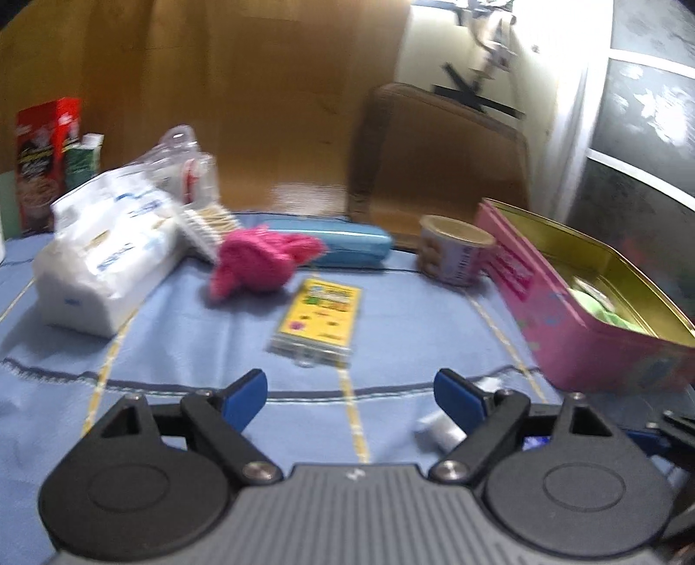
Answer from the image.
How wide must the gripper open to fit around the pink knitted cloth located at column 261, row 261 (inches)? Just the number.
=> 2.1
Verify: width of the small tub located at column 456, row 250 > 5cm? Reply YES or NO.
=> YES
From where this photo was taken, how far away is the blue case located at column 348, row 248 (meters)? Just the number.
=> 0.320
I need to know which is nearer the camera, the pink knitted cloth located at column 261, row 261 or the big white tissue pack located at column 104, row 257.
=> big white tissue pack
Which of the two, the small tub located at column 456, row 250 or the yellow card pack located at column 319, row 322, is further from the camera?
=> small tub
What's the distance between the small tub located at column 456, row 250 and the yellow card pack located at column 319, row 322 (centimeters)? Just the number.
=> 17.4
